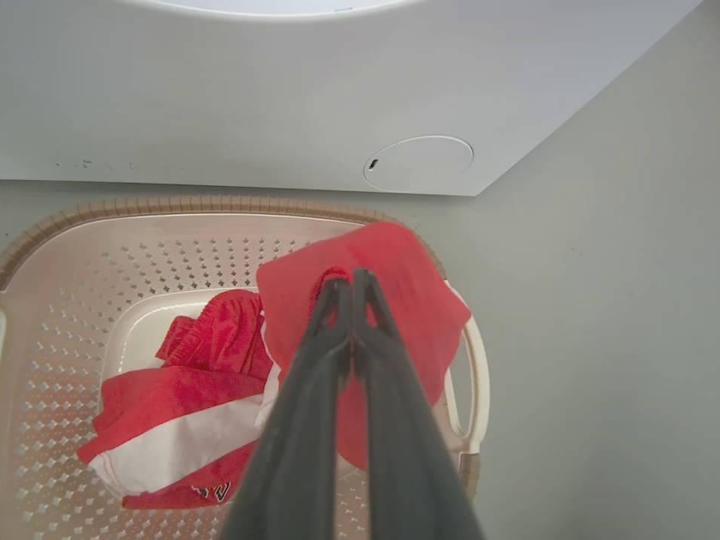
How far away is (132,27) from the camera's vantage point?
20.4cm

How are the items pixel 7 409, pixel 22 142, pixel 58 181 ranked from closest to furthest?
pixel 7 409 < pixel 22 142 < pixel 58 181

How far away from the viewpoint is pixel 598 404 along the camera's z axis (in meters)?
0.443

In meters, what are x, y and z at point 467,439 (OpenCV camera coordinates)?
(0.067, 0.106, 0.233)

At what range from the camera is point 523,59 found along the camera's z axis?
0.254 metres

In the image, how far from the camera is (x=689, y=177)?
2.010 feet

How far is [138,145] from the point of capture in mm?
312

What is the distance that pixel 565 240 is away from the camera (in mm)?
510

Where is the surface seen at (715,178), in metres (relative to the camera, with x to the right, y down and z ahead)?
(0.632, -0.162, 0.628)

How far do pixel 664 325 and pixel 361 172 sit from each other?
0.472m

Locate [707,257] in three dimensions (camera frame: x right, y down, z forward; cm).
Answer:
(54.6, -1.9, 56.2)

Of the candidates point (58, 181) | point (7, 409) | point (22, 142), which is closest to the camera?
point (7, 409)

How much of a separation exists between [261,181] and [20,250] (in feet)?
0.698

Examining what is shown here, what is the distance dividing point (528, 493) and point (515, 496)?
0.015 meters

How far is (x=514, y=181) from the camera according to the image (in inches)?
20.57

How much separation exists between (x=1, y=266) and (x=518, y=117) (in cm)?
39.0

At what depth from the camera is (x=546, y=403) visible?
43.0 cm

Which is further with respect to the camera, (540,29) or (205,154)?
(205,154)

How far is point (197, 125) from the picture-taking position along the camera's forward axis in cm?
29.3

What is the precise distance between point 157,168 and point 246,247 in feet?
0.448

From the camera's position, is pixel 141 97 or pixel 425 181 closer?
pixel 141 97

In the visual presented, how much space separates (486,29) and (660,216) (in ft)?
1.718

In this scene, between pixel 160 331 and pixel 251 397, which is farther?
pixel 160 331
